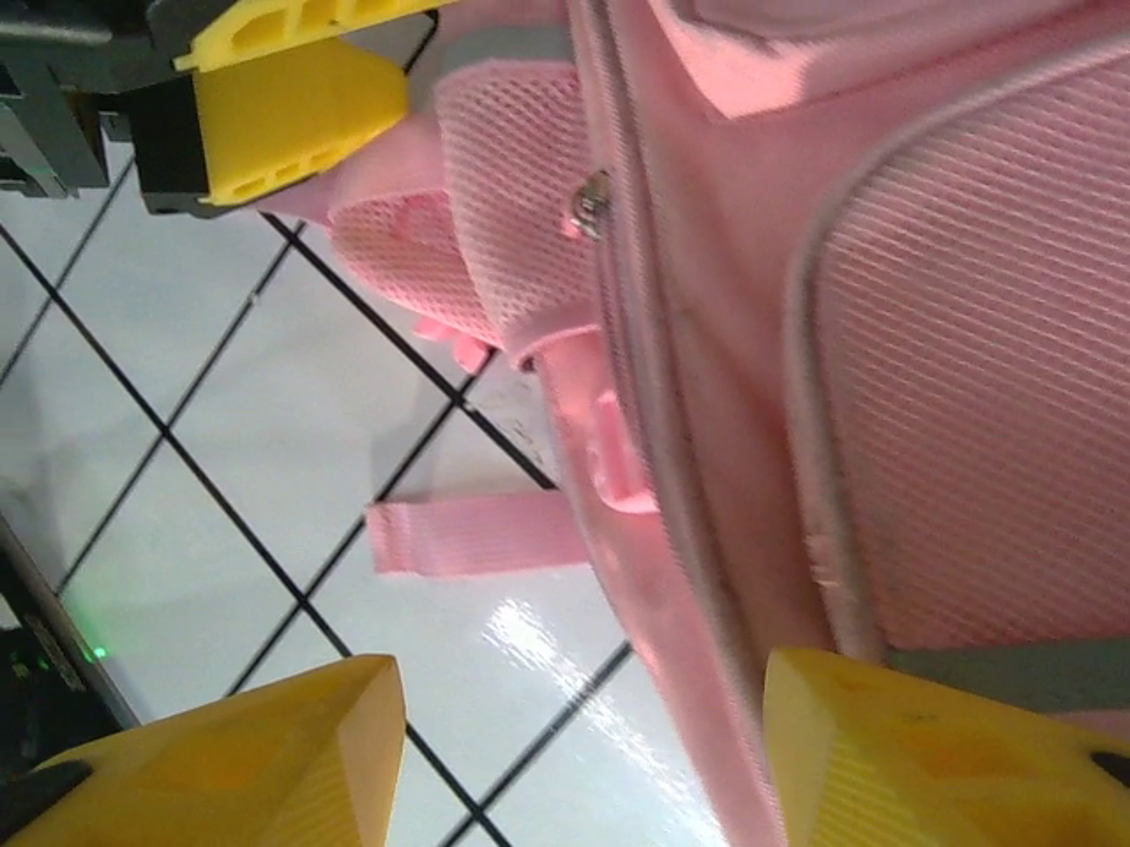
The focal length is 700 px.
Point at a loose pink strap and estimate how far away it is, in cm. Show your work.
Position in the image: (479, 535)
Edge pixels: (473, 497), (479, 574)
Size in the image = sqrt((479 - 473)**2 + (574 - 497)**2) = 77 px
Real size ~ 2.6 cm
Distance = focal length * real size / size in the image = 700 * 2.6 / 77 = 23.6 cm
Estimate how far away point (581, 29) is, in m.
0.152
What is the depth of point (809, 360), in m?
0.120
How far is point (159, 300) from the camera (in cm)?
29.9
